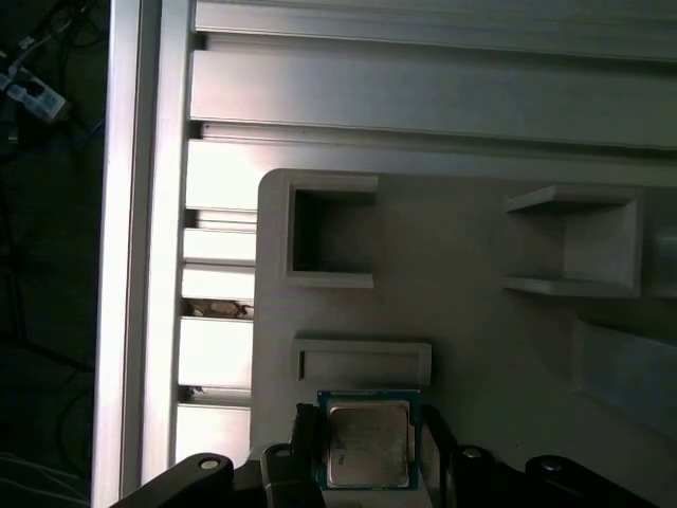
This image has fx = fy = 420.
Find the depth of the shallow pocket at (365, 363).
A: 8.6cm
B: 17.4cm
B
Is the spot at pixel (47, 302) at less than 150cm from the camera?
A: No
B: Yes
B
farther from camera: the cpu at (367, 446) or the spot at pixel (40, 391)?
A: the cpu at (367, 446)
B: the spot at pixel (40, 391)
B
